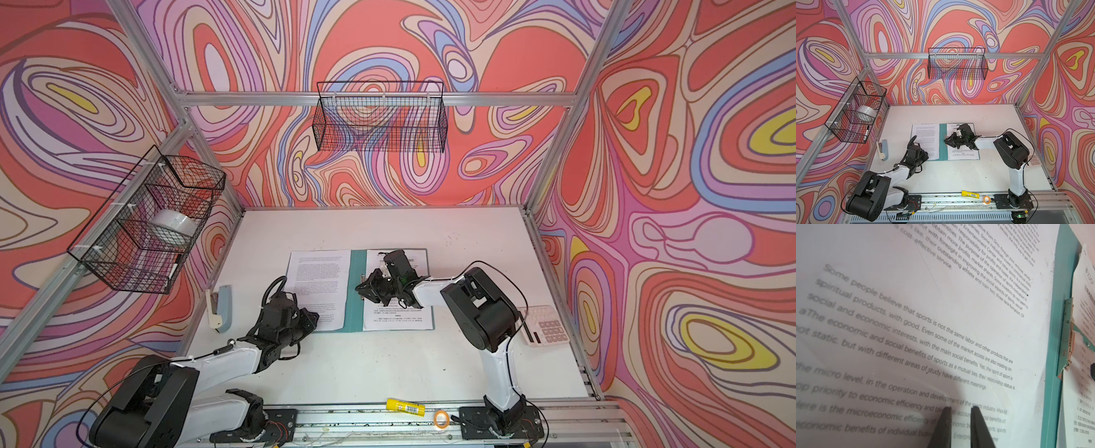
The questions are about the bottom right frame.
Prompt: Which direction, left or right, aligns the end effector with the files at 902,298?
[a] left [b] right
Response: a

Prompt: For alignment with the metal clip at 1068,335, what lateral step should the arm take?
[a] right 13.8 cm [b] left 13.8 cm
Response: a

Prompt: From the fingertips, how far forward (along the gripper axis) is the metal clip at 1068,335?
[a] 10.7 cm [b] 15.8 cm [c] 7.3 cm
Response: a

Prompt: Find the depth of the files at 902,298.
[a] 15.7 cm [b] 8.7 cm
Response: b

